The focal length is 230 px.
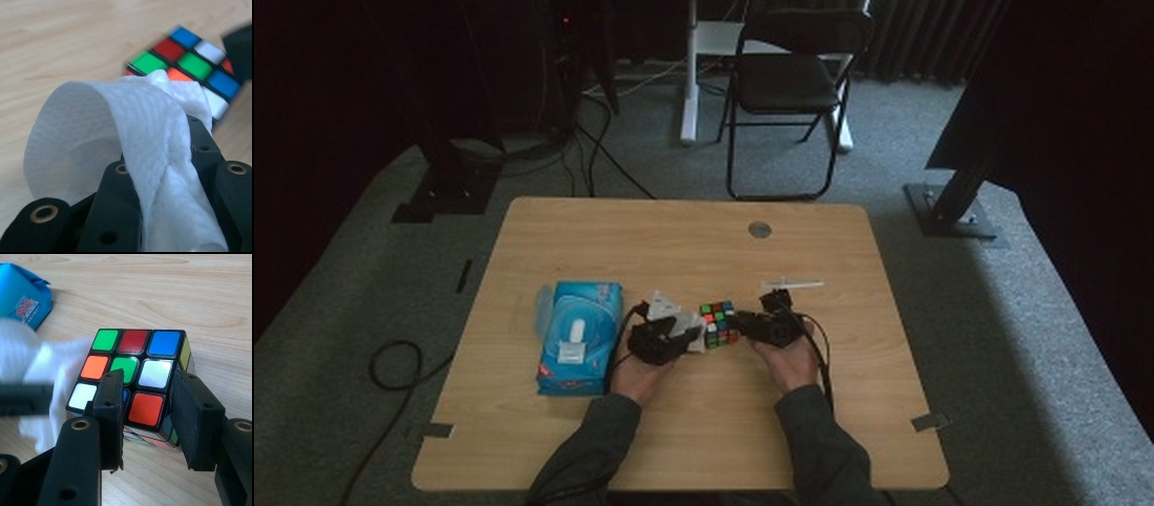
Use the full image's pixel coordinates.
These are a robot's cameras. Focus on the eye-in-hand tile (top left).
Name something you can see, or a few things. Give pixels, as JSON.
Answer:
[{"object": "white wipe", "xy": [144, 137]}]

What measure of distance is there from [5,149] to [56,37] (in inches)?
4.55

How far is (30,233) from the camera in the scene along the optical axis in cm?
5.4

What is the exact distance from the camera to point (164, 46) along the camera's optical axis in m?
0.130

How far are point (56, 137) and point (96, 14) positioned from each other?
0.183 m

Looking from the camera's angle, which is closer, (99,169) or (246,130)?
(99,169)

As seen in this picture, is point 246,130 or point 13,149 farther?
point 246,130

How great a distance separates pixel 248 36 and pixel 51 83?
137mm

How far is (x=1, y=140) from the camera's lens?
5.84 inches

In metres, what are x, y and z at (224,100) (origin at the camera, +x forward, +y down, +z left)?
(0.115, -0.014, -0.052)

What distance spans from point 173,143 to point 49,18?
20.7 centimetres

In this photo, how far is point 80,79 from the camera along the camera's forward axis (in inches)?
7.26

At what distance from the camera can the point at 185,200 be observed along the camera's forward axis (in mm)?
61

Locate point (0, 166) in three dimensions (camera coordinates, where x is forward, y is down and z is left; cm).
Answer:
(13.9, 2.4, 7.3)

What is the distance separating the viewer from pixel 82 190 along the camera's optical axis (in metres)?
0.107

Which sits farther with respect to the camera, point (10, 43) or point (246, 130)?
point (10, 43)

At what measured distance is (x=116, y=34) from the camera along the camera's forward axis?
224 mm

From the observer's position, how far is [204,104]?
0.305 ft
